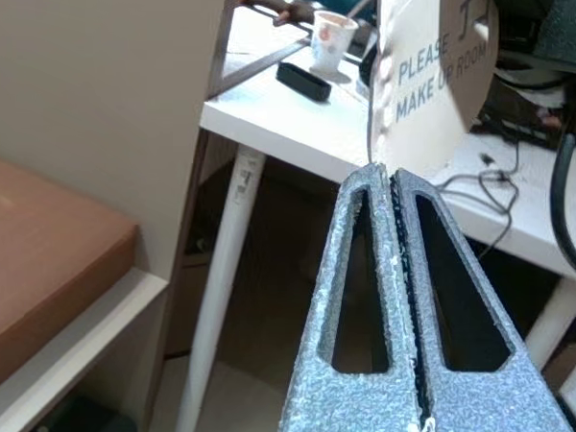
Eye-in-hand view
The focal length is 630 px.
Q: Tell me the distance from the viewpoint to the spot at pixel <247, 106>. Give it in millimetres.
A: 838
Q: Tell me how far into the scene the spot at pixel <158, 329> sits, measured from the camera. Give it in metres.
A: 1.017
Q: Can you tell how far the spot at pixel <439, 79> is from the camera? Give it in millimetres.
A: 184
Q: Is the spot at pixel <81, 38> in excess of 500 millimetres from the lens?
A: yes
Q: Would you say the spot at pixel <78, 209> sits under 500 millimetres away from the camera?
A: no
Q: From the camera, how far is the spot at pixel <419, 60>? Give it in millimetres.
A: 171
